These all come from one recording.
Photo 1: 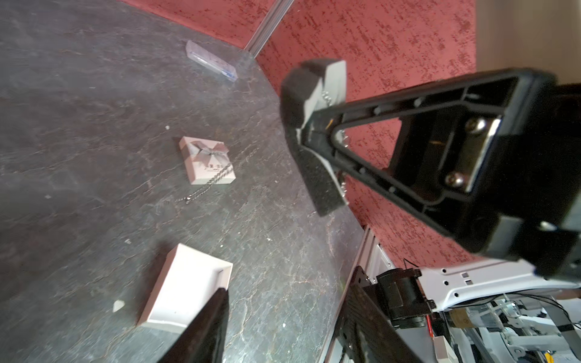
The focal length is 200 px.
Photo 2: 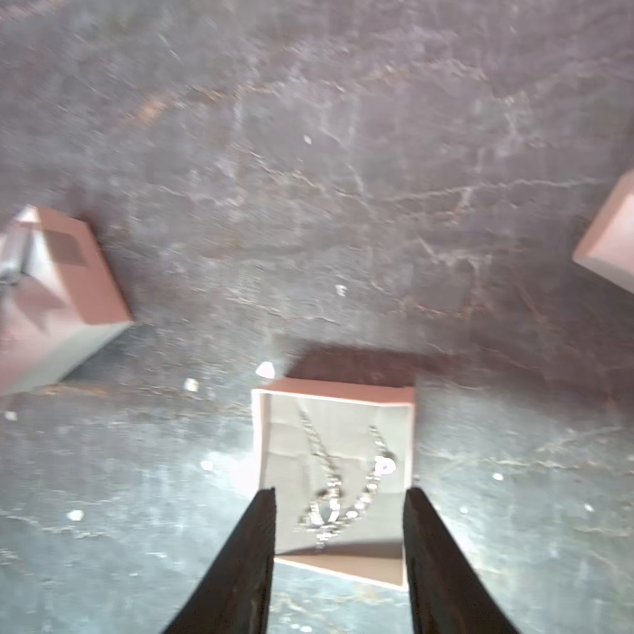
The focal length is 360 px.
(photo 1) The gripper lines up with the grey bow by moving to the left.
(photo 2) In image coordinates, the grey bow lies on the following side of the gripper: left.
